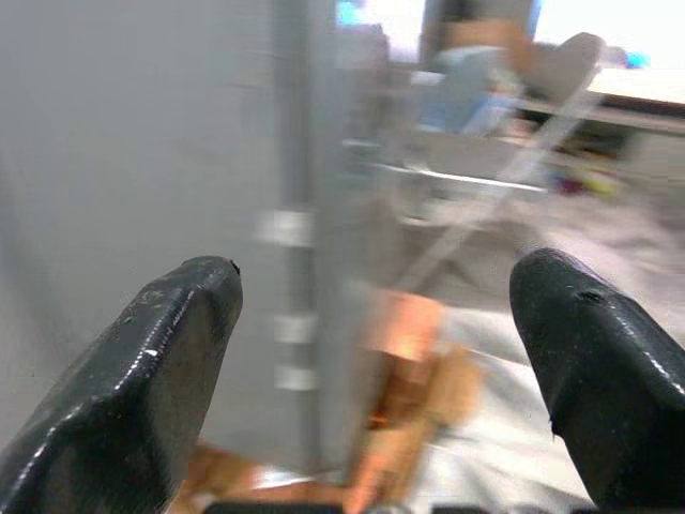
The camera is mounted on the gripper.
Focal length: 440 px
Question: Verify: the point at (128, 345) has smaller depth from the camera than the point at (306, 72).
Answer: Yes.

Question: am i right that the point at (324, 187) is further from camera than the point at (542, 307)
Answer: Yes.

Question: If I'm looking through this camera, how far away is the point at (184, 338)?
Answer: About 6.9cm.

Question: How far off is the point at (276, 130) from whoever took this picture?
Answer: About 33.9cm.

